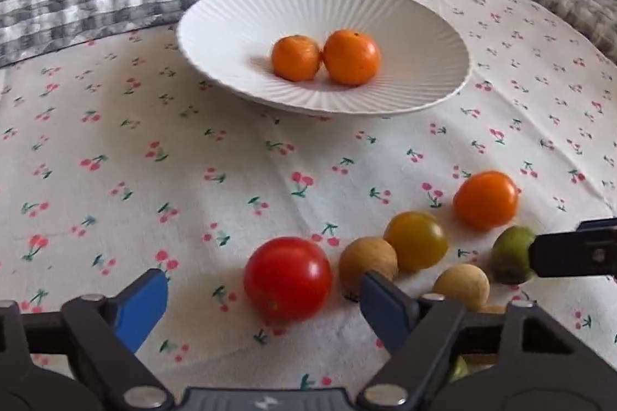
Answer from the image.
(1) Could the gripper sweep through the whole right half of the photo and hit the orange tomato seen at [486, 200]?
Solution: yes
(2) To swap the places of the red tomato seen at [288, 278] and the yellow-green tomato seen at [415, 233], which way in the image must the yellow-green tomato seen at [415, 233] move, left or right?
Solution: left
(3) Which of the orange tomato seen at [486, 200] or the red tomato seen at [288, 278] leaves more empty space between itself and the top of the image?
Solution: the red tomato
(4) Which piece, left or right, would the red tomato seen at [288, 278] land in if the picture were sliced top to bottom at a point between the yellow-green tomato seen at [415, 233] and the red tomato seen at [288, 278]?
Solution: left
